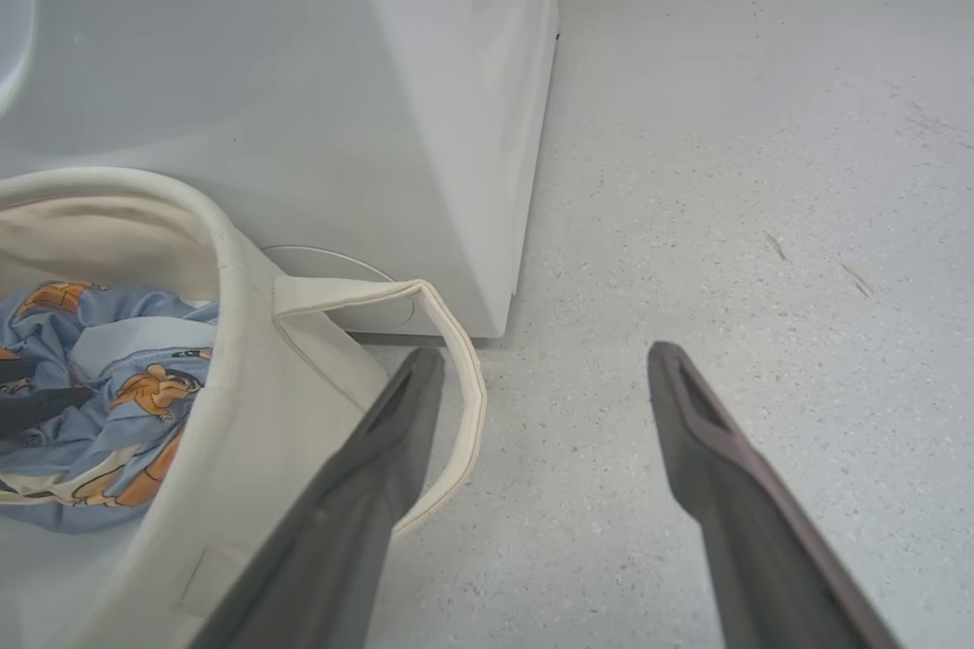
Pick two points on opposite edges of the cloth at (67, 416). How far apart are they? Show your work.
Real size ≈ 13.7 cm
Endpoints: (61, 530), (76, 282)
Size in the image = √((76 - 61)² + (530 - 282)²) = 248 px
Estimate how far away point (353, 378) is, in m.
0.334
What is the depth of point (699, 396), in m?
0.089
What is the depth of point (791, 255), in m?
0.457
